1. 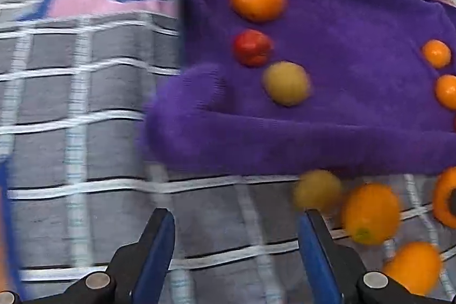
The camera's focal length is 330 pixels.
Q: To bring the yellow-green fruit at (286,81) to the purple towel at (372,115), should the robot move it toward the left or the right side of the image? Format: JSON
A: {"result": "right"}
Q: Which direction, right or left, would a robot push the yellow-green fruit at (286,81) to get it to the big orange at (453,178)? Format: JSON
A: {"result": "right"}
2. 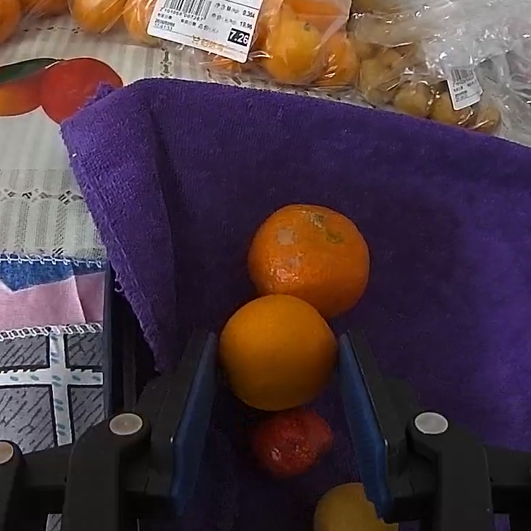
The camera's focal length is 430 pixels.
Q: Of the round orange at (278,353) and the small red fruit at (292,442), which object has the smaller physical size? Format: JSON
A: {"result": "small red fruit"}
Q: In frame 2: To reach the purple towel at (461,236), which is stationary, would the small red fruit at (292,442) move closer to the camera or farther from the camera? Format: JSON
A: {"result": "farther"}
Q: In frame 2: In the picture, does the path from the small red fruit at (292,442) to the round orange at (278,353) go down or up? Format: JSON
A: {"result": "up"}
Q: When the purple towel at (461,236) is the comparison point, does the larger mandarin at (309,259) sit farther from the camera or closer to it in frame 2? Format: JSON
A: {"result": "closer"}
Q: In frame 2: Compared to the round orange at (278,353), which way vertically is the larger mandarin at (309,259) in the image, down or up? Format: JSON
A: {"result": "up"}
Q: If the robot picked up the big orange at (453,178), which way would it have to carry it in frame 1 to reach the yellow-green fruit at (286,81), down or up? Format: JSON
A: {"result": "up"}
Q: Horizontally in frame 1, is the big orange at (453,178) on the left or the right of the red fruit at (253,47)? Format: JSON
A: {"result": "right"}
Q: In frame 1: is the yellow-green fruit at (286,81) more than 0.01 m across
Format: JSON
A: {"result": true}
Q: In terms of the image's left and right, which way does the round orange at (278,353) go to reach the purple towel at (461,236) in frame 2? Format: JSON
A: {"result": "right"}
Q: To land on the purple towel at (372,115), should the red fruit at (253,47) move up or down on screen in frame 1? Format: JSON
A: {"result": "down"}
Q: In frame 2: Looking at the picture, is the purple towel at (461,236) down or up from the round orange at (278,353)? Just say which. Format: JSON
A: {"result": "up"}
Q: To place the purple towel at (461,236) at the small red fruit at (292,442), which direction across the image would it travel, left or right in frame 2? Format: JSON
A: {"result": "left"}
